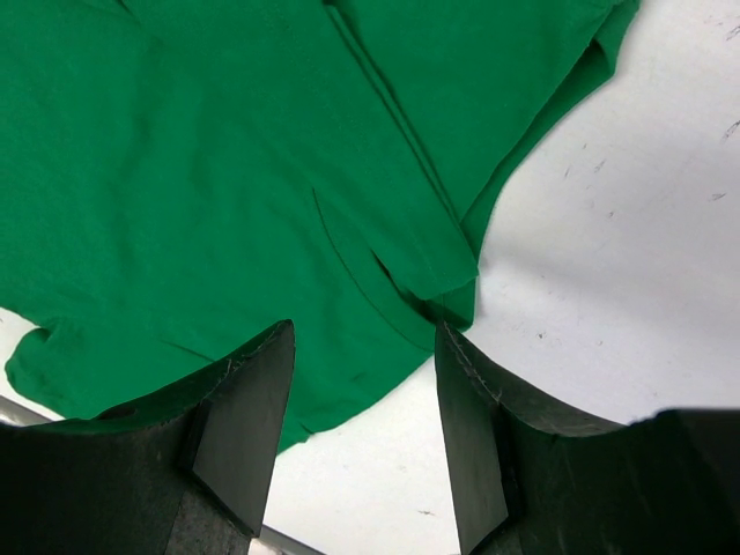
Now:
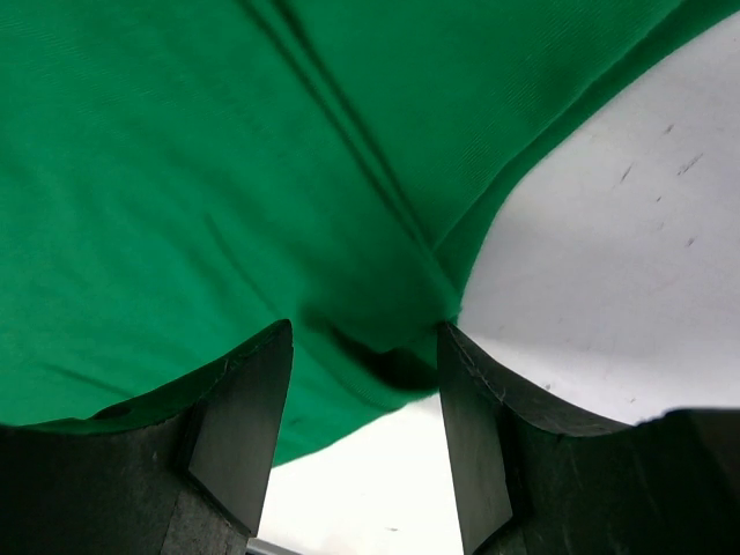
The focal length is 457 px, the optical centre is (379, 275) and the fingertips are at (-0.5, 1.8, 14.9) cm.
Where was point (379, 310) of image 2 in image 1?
[425, 267]
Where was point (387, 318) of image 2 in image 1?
[430, 273]
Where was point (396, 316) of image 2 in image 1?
[436, 271]
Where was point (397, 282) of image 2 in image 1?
[437, 244]
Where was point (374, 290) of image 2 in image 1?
[422, 251]
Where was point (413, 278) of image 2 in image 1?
[448, 240]
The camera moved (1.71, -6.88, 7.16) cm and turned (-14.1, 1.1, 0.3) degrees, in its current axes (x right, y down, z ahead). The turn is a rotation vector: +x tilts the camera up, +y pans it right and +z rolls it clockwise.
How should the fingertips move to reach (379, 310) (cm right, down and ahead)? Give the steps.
Match in image 1: (425, 267)
Lens distortion: small
With the camera's turn undone = (425, 267) rotated by (14.1, -1.1, -0.3) degrees = (417, 152)
Shift in y = 152 − 310 = -158 px
Pixels from centre = 152 − 275 = -123 px
Depth = (focal length × move down − pixels from centre × move ahead) ÷ shift = (457 × (-6.88) − (-123) × 7.16) ÷ (-158) = (-3144.16 − (-880.68)) ÷ (-158) = -2263.48 ÷ (-158) = 14.3 cm
Right of the camera = (x − centre x) × depth ÷ focal length = (379 − 379) × 14.3 ÷ 457 = 0.0 cm
Down from the camera = (y − centre y) × depth ÷ focal length = (310 − 275) × 14.3 ÷ 457 = 1.1 cm
From the fingertips = (right, down, depth) − fingertips = (0.0, 1.1, 14.3) − (-0.5, 1.8, 14.9) = (0.5, -0.7, -0.6) cm
If I closed now, would that point be between the fingertips? yes
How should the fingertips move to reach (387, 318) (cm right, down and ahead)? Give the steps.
Match in image 1: (430, 273)
Lens distortion: small
With the camera's turn undone = (430, 273) rotated by (14.1, -1.1, -0.3) degrees = (422, 158)
Shift in y = 158 − 318 = -160 px
Pixels from centre = 158 − 275 = -117 px
Depth = (focal length × move down − pixels from centre × move ahead) ÷ shift = (457 × (-6.88) − (-117) × 7.16) ÷ (-160) = (-3144.16 − (-837.72)) ÷ (-160) = -2306.44 ÷ (-160) = 14.4 cm
Right of the camera = (x − centre x) × depth ÷ focal length = (387 − 379) × 14.4 ÷ 457 = 0.3 cm
Down from the camera = (y − centre y) × depth ÷ focal length = (318 − 275) × 14.4 ÷ 457 = 1.4 cm
From the fingertips = (right, down, depth) − fingertips = (0.3, 1.4, 14.4) − (-0.5, 1.8, 14.9) = (0.8, -0.4, -0.5) cm
If I closed now, would that point be between the fingertips? yes
